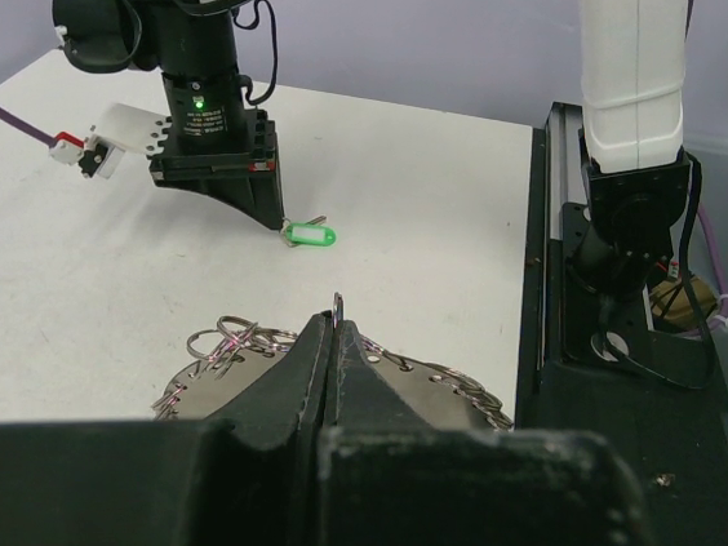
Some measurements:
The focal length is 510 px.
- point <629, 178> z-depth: 353 mm
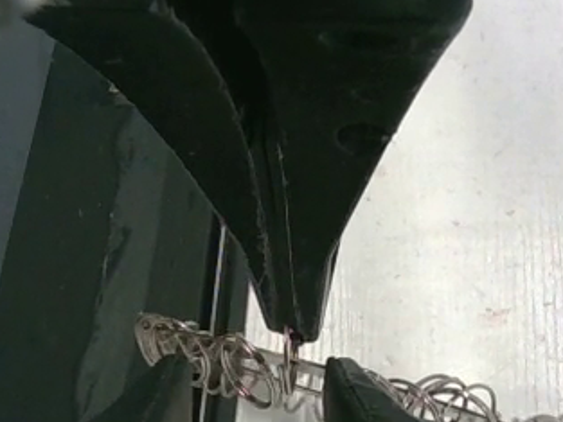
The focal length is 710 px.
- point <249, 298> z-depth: 373 mm
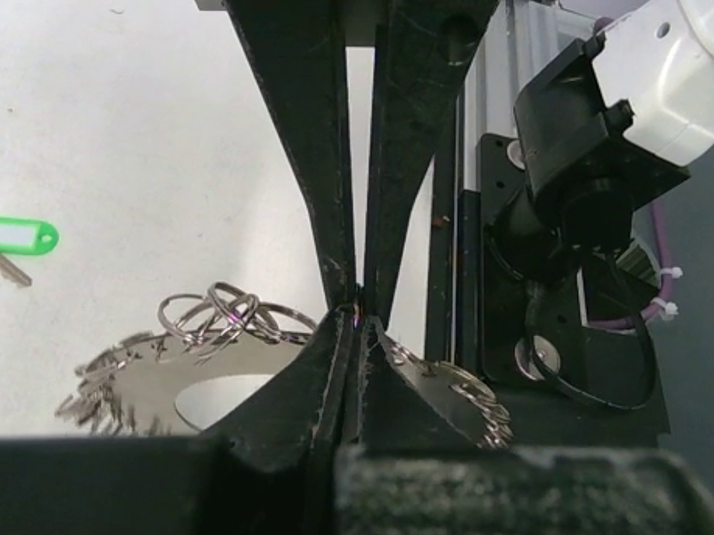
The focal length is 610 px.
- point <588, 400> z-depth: 353 mm
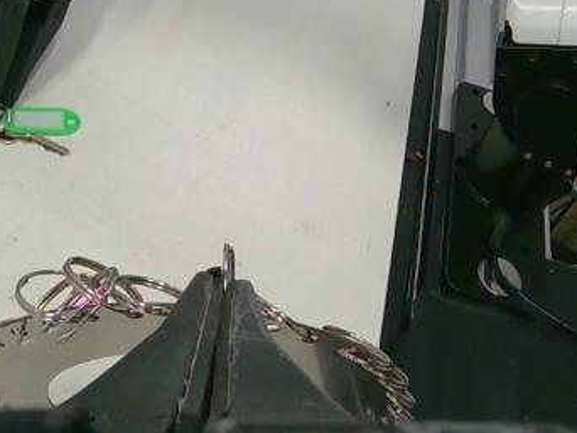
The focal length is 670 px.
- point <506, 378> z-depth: 401 mm
